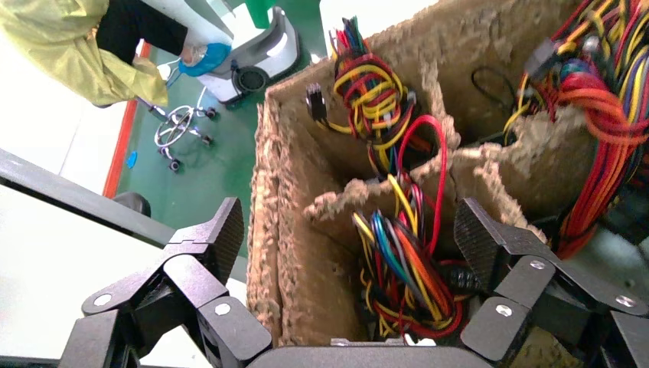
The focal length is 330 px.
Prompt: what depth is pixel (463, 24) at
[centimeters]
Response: Roughly 18.7 cm.

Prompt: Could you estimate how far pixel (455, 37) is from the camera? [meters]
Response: Roughly 0.192 m.

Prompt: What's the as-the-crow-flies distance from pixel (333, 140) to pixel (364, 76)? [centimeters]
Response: ~5.3 cm

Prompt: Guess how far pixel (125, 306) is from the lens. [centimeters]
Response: About 8.4 cm from the camera.

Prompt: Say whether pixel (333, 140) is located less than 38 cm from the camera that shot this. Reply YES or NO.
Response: YES.

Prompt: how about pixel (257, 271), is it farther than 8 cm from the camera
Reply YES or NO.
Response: YES.

